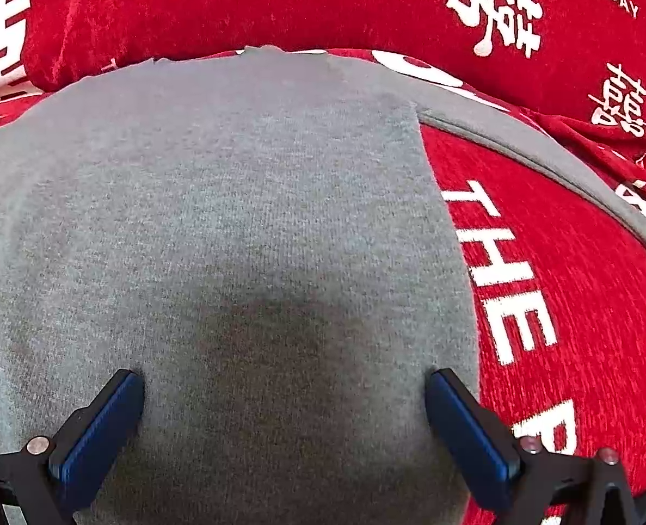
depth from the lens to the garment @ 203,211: 14.6 centimeters
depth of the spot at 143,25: 33.3 centimeters
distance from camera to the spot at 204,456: 8.9 centimeters
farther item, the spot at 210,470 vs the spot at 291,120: the spot at 291,120
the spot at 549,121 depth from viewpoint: 42.6 centimeters
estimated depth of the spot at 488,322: 13.2 centimeters
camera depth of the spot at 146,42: 35.5 centimeters
